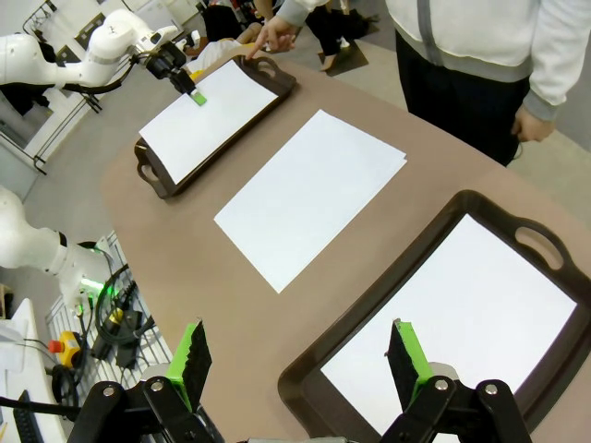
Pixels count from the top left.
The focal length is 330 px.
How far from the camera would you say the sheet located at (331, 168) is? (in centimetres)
About 56.6 centimetres from the camera.
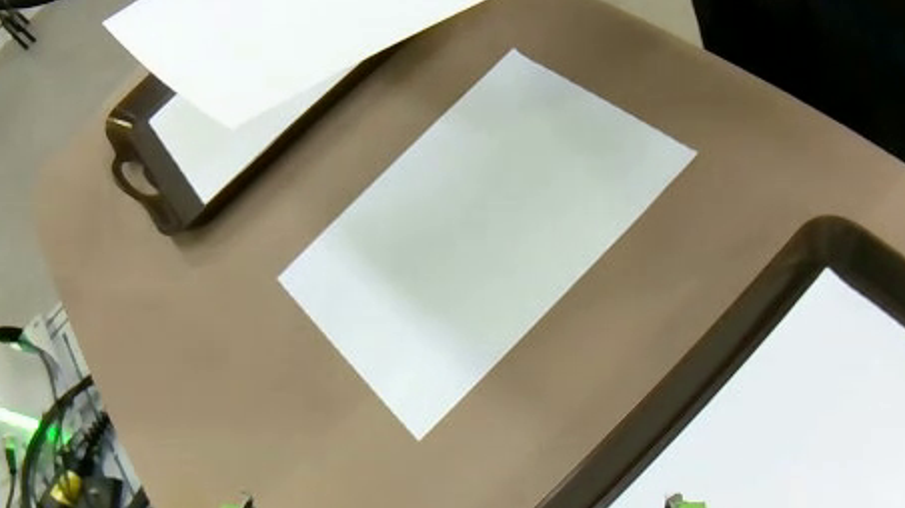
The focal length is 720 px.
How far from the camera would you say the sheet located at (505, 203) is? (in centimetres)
About 56.0 centimetres from the camera.
